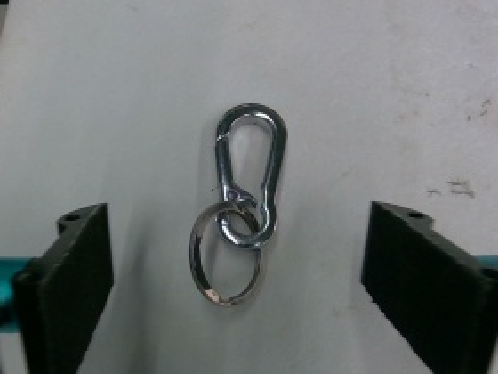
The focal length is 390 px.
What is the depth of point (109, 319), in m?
0.117
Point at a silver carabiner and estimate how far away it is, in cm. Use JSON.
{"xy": [248, 113], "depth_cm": 12.9}
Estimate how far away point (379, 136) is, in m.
0.132
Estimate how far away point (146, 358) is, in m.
0.114
